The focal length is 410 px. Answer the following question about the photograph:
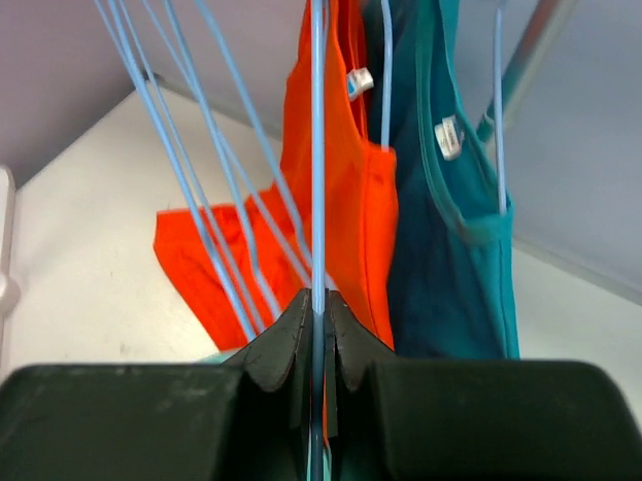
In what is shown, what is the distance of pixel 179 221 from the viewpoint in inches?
21.51

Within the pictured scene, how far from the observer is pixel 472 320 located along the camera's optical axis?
24.3 cm

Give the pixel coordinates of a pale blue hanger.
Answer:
(317, 150)

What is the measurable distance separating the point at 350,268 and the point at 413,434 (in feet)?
0.610

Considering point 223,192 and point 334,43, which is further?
point 223,192

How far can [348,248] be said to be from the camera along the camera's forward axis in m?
0.220

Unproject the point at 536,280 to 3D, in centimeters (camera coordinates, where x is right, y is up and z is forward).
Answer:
(29.9, -5.6, 56.2)

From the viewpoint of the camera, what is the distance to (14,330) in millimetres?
463

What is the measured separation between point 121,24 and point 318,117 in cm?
63.5

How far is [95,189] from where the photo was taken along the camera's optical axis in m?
0.574

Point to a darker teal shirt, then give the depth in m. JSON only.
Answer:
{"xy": [449, 233], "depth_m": 0.266}

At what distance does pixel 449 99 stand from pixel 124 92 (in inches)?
23.94

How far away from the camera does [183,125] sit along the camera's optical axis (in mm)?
655

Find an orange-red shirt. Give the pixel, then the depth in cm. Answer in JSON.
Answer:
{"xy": [347, 202], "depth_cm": 22.2}

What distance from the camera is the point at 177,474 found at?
31 millimetres

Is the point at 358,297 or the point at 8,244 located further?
the point at 8,244

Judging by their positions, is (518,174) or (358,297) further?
(518,174)

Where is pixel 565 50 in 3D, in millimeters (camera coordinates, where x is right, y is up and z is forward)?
(235, 183, 389)

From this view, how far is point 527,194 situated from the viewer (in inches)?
21.19

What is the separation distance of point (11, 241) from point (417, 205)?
51.7 cm
